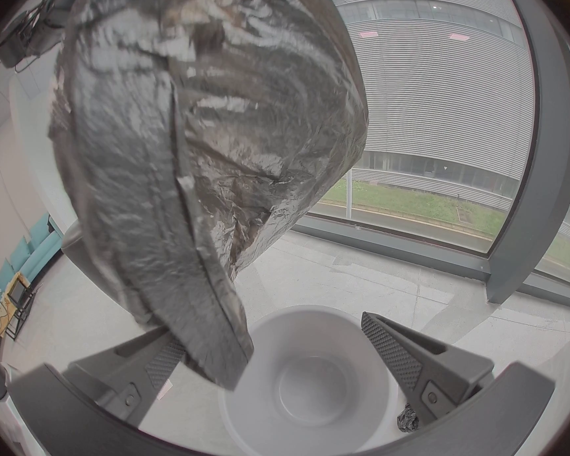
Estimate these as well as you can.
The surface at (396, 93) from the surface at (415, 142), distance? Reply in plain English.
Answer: Looks like 15.0 centimeters.
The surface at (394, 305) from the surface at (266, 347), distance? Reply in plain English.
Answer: Looks like 38.1 centimeters.
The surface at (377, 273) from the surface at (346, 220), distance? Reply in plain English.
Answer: Looks like 23.7 centimeters.
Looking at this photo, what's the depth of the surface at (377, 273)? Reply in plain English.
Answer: I'd estimate 50.8 centimeters.
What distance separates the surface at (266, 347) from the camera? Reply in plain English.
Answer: 25.2 centimeters.
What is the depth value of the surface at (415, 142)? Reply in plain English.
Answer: 39.6 centimeters, roughly.
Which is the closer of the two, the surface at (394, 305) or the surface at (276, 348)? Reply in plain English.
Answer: The closer one is the surface at (276, 348).
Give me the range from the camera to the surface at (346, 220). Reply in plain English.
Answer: 65.6 centimeters, roughly.
